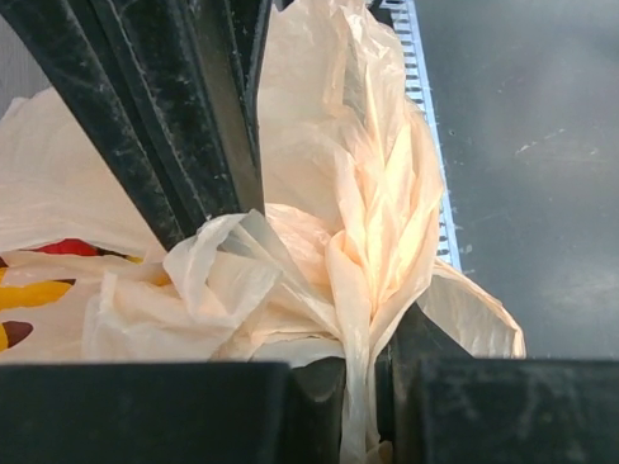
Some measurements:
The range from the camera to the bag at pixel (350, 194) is eleven centimetres.
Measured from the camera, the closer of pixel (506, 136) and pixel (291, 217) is pixel (291, 217).
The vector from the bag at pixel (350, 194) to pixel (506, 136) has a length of forty centimetres.
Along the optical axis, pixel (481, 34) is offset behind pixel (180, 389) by forty-five centimetres.
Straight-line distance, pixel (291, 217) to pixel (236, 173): two centimetres.
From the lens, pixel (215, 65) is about eight centimetres away.
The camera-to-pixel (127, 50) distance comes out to seven centimetres.
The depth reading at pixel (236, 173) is nine centimetres.
